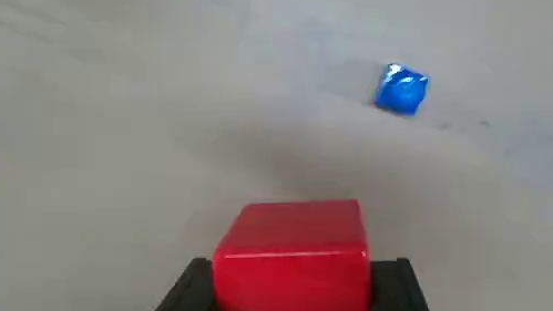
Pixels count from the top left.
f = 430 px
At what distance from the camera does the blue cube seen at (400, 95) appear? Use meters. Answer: 0.305 meters
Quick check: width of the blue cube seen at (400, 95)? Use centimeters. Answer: 3.2 centimeters
